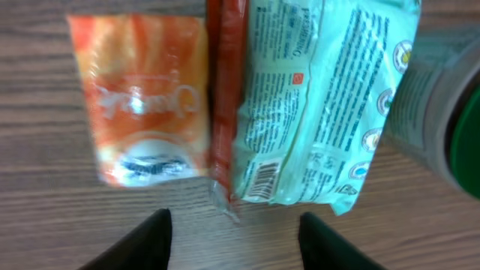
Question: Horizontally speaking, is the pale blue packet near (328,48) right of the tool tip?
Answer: yes

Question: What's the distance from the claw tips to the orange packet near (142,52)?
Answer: About 7.7 centimeters.

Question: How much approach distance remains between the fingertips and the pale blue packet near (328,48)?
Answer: Something like 3.6 centimeters.

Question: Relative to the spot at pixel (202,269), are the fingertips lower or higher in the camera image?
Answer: In the camera image, the fingertips appear higher than the spot at pixel (202,269).

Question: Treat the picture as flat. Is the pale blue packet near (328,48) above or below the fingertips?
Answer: The pale blue packet near (328,48) appears above the fingertips in the picture.

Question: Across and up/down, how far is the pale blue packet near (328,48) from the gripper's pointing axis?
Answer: Move 3.8 centimeters to the right and 6.2 centimeters up.

